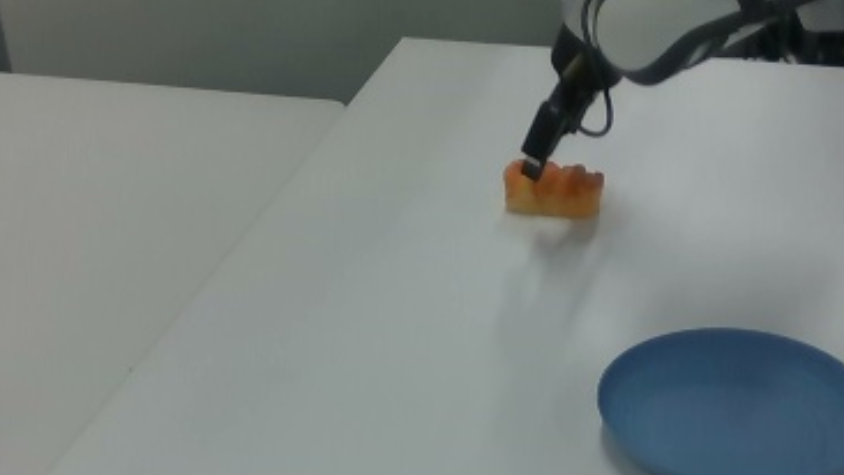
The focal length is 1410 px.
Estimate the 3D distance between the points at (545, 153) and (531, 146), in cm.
1.6
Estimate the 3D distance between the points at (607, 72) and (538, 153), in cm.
10.2
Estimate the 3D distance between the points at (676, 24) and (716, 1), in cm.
3.9
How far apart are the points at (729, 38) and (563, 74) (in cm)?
20.2
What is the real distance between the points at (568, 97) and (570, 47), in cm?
5.4
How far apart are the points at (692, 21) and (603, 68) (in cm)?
21.6
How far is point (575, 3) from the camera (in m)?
1.30
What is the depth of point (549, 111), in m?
1.36
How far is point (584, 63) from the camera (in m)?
1.34
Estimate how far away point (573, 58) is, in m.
1.34
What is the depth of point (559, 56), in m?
1.36
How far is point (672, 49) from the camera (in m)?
1.15
